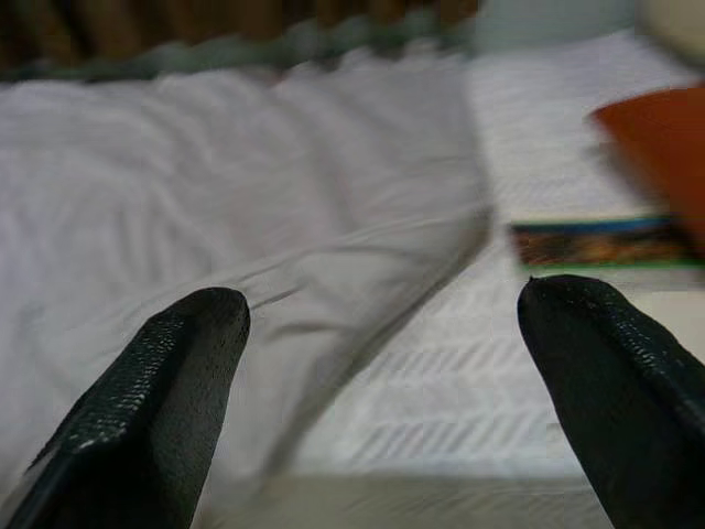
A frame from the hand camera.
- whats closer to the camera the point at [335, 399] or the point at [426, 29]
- the point at [335, 399]
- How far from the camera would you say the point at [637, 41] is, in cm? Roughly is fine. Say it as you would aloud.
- ninety-six centimetres
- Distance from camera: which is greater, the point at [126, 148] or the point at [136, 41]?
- the point at [136, 41]
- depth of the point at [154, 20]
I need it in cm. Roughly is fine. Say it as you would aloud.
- one hundred four centimetres
